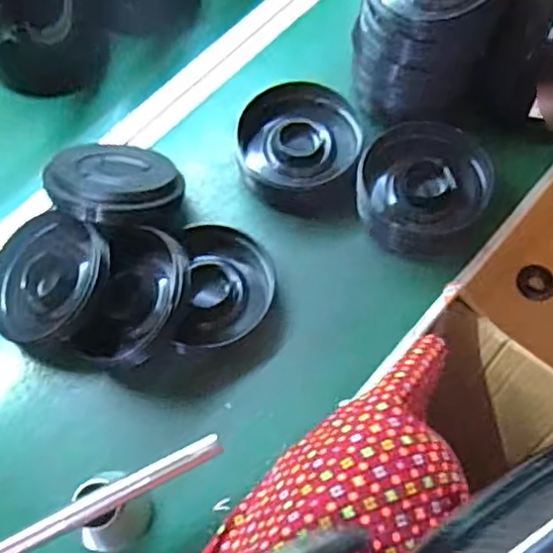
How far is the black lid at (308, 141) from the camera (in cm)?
63.0
